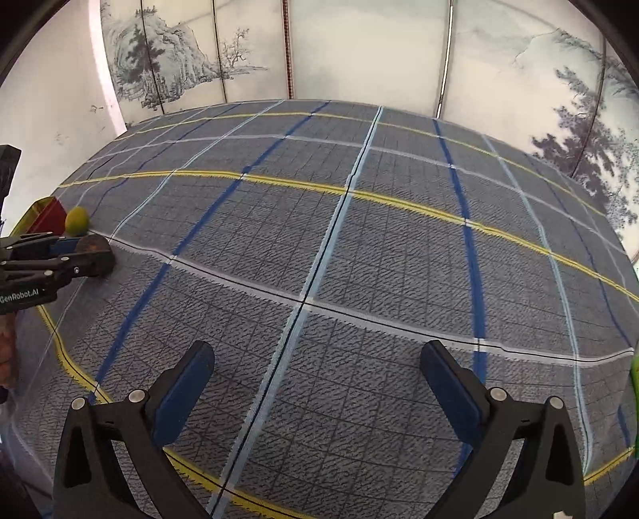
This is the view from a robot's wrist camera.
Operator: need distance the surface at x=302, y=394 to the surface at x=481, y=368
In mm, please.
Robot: 96 mm
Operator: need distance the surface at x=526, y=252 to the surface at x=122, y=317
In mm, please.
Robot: 316 mm
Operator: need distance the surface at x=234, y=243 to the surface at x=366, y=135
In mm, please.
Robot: 231 mm
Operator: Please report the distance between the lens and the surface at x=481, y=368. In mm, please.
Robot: 104 mm
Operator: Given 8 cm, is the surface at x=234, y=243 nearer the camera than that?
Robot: no
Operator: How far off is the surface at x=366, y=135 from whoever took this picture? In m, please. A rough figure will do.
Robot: 0.28 m
